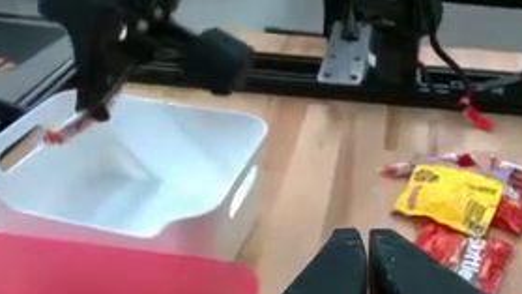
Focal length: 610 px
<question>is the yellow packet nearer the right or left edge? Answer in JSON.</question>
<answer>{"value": "right"}</answer>
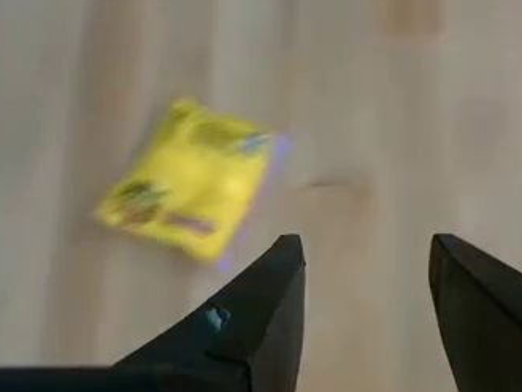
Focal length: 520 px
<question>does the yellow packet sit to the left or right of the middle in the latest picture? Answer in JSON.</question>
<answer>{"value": "left"}</answer>
